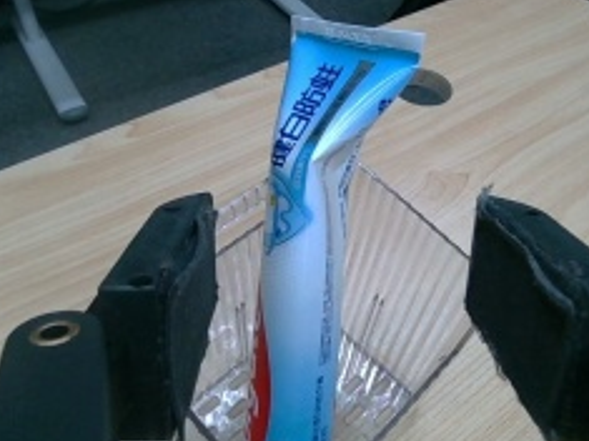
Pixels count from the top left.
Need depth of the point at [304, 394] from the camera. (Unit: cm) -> I'd estimate 19.7 centimeters.
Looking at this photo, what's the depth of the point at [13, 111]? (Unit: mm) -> Around 1305 millimeters.
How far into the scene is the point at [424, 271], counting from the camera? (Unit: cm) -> Roughly 22.0 centimeters from the viewpoint.
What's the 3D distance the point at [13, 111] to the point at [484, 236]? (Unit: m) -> They're about 1.431 meters apart.
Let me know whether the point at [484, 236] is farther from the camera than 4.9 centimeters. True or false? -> true
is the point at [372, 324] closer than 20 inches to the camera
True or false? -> true
